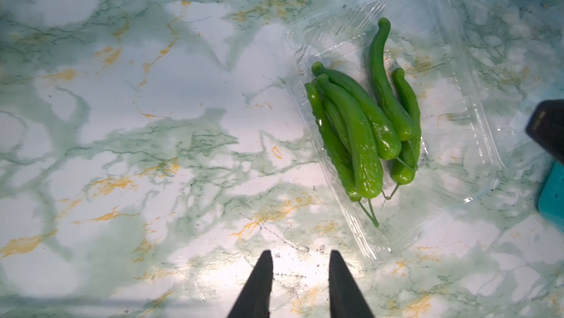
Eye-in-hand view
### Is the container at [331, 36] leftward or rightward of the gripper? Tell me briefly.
The container at [331, 36] is positioned to the gripper's right.

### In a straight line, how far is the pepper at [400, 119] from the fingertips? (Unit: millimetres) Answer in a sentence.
The Euclidean distance from the gripper fingertips to the pepper at [400, 119] is 149 millimeters.

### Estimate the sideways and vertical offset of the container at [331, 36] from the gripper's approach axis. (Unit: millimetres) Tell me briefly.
You'd move 33 millimeters to the right and 69 millimeters up.

